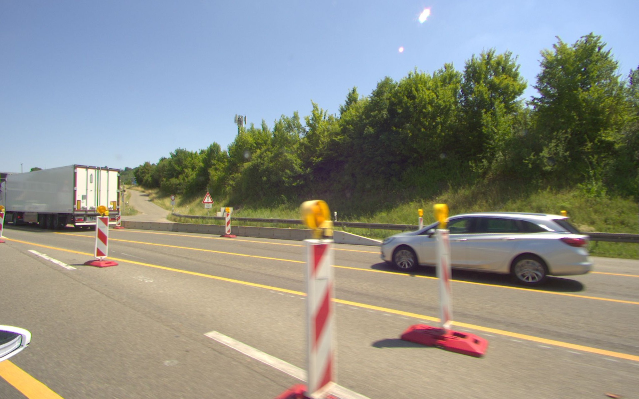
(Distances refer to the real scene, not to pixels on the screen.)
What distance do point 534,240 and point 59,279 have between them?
985 centimetres

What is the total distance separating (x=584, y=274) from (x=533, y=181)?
47.8ft

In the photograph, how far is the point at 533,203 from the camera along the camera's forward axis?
17795 millimetres

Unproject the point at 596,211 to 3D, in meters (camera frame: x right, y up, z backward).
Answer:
(13.31, -0.28, -15.70)

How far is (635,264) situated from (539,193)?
30.4 feet

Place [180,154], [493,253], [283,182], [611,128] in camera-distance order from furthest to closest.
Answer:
1. [180,154]
2. [283,182]
3. [611,128]
4. [493,253]

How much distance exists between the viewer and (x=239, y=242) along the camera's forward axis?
1463 centimetres

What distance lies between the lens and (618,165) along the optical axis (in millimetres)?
17353

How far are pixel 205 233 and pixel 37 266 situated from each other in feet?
37.5

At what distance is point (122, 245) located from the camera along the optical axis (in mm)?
13035

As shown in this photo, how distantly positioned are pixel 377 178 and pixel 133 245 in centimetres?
1835

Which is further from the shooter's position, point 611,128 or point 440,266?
point 611,128

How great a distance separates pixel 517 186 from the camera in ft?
65.6

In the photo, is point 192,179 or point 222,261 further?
point 192,179

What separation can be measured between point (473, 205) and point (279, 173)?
19802 millimetres

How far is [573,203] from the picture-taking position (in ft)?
54.5

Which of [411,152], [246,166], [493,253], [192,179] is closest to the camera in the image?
[493,253]

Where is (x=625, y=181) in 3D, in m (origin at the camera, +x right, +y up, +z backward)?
(15.68, 1.22, -16.74)

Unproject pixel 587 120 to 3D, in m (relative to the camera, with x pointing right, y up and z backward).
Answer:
(16.10, 4.91, -19.67)

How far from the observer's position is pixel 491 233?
282 inches

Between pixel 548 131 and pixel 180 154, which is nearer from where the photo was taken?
pixel 548 131

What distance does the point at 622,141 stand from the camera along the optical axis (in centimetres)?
1817

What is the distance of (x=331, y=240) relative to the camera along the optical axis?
2.46 metres
